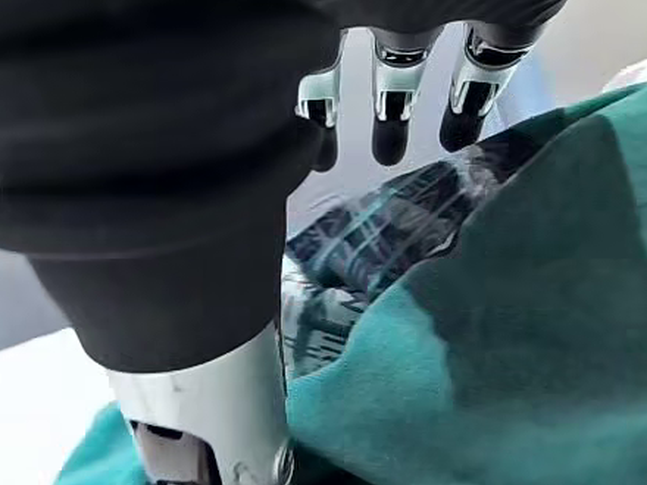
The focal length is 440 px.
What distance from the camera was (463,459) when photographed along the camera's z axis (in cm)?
8.6

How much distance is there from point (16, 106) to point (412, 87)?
0.421 ft

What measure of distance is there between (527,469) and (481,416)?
0.013 meters

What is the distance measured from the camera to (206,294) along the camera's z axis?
67 mm

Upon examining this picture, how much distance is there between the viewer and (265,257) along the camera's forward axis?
0.230ft

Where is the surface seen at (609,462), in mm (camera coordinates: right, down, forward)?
(58, 45, 88)

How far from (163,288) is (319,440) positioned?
47mm

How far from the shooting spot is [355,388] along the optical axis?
9.2 cm

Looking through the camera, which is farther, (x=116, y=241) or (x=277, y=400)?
(x=277, y=400)

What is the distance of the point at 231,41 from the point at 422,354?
0.071 meters

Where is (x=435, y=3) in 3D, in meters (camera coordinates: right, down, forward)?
(0.022, -0.046, 0.087)

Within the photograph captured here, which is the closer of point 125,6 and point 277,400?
point 125,6

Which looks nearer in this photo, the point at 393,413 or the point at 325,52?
the point at 325,52

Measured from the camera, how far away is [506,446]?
88 millimetres

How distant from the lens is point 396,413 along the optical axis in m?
0.089

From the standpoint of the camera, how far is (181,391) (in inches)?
2.92

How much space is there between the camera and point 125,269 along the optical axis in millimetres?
61

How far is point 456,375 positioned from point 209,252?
5.9 cm

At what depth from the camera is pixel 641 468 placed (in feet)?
0.287

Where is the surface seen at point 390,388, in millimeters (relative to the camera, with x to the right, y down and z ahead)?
(14, 30, 91)

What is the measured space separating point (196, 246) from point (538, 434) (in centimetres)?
7.8
